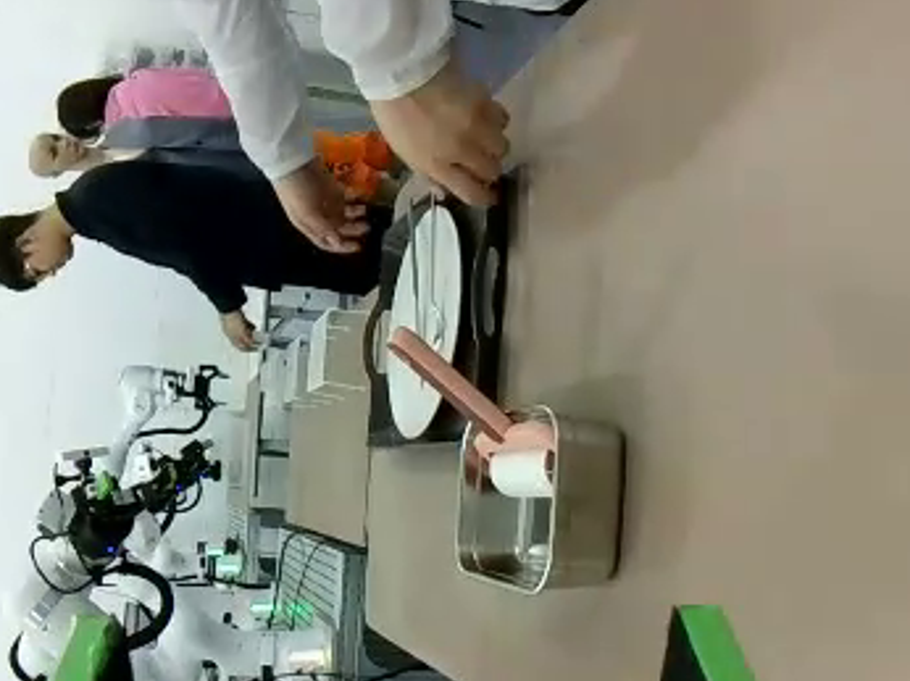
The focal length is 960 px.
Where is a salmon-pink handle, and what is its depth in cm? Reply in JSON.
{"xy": [474, 406], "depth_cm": 68.1}
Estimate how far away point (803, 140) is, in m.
0.473
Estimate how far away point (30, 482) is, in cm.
467.9
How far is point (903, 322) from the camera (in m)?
0.393
